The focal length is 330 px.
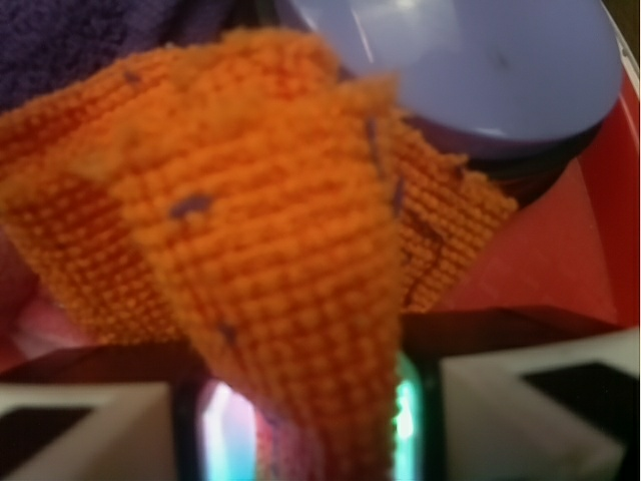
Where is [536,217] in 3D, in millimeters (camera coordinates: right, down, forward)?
(62, -7, 85)

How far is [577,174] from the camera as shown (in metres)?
0.09

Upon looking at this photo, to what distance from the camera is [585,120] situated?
58 mm

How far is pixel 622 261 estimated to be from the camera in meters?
0.08

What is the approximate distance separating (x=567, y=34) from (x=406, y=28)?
35 millimetres

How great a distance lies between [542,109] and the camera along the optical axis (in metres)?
0.06

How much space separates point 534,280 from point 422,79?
0.06m

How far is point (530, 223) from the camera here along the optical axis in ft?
0.28

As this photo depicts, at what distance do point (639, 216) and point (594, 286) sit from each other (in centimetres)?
2.2

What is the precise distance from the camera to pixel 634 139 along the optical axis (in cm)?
7.6

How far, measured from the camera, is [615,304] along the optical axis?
8.3 centimetres

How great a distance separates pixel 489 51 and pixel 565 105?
0.71 inches

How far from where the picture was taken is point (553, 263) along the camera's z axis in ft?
0.28

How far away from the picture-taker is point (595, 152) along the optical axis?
84mm

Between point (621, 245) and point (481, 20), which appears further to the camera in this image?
point (621, 245)

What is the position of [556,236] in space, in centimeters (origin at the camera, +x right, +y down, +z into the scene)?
(6.8, -0.2, 8.5)

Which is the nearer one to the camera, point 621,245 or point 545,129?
point 545,129

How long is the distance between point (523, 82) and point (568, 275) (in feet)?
0.18

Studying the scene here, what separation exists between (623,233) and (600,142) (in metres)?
0.03

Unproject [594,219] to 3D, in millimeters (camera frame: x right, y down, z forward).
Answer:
(81, -7, 86)
